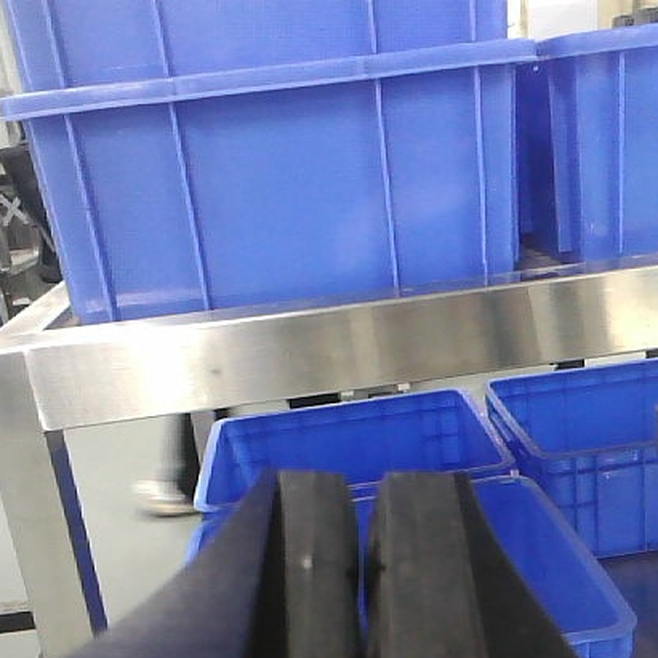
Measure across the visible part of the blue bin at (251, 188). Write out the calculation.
True size: about 32.0 cm
Edges: (51, 212), (512, 159)
Apparent size = sqrt((512 - 51)^2 + (212 - 159)^2) = 464 px
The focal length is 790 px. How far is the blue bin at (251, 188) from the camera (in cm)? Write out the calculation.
Distance from the camera = focal length * true size / apparent size = 790 * 32.0 / 464 = 54.5 cm
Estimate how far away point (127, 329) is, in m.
0.526
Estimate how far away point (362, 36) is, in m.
0.525
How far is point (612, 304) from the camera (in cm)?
53.1
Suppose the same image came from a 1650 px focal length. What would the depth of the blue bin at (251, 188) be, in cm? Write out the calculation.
Distance from the camera = focal length * true size / apparent size = 1650 * 32.0 / 464 = 113.8 cm
